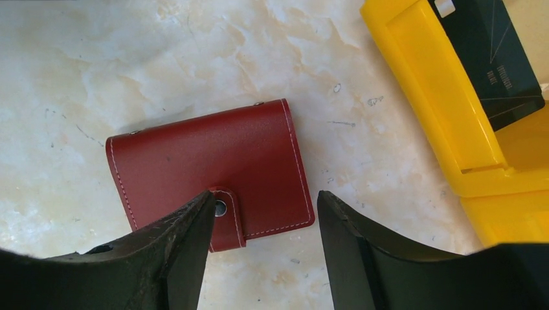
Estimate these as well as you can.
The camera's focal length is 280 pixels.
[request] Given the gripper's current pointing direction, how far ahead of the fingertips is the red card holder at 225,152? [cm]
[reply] 2.2 centimeters along the approach axis.
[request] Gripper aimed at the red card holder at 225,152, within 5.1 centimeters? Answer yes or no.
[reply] Yes
